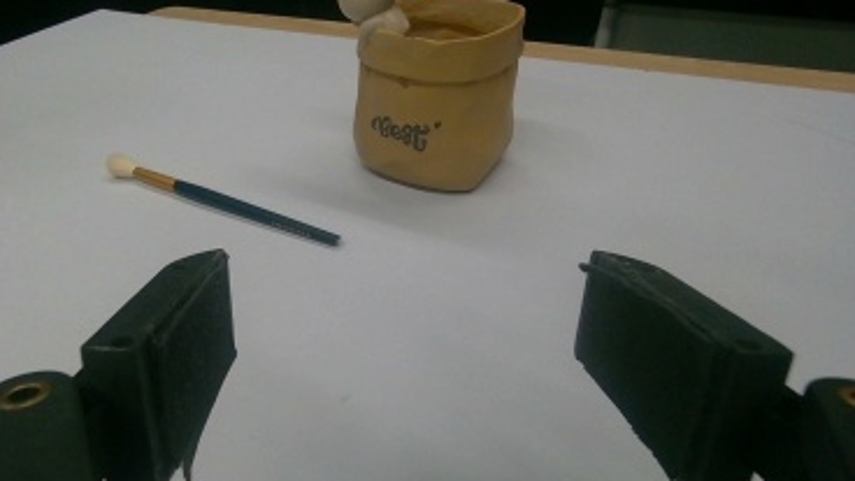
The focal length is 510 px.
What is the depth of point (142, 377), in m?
0.07
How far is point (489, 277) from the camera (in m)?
0.21
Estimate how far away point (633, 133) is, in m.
0.29
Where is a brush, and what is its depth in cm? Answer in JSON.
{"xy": [124, 168], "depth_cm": 29.5}
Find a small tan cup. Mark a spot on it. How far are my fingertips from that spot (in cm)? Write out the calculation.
Where the fingertips would meet: at (401, 291), depth ~ 11.2 cm
Small tan cup: at (433, 131), depth ~ 23.5 cm
Forward = object depth - fingertip depth = 23.5 - 11.2 = 12.3 cm
Right of the fingertips ~ 2.5 cm
Down from the fingertips ~ -6.7 cm
Straight-line distance = sqrt(forward**2 + right**2 + down**2) = sqrt(12.3**2 + 2.5**2 + (-6.7)**2) = 14.2 cm
